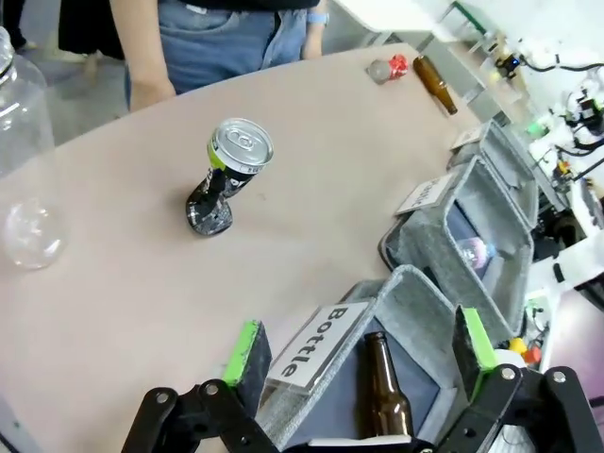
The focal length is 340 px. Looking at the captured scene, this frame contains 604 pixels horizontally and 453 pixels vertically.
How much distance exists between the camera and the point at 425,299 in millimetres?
397

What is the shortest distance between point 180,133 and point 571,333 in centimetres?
119.2

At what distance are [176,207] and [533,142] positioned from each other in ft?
6.539

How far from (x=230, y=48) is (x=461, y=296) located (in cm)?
57.3

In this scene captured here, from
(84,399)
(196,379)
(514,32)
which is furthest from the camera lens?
(514,32)

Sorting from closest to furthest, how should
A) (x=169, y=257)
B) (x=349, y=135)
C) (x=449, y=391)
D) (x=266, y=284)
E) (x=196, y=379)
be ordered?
1. (x=196, y=379)
2. (x=169, y=257)
3. (x=266, y=284)
4. (x=449, y=391)
5. (x=349, y=135)

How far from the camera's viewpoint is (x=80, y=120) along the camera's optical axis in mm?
1229

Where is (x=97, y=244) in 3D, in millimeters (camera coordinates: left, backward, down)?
(208, -305, 13)

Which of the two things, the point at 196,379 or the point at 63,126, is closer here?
the point at 196,379

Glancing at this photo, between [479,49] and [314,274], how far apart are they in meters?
2.121

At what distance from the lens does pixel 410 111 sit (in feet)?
2.340

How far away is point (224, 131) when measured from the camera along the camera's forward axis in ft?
0.917

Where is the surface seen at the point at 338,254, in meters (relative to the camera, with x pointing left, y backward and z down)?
(-0.046, -0.445, 0.029)

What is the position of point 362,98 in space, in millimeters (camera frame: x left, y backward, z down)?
(-119, -641, -265)

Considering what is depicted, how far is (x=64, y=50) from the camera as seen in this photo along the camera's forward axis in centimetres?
119.0

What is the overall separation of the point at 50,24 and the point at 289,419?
2.260 m

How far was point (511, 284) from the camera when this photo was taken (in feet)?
1.706

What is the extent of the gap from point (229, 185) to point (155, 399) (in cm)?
22.0

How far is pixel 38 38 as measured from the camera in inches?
49.46

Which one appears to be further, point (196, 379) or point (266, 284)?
point (266, 284)

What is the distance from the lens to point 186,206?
357mm

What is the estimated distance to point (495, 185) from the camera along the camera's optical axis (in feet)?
1.913

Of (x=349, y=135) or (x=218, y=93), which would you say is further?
(x=349, y=135)
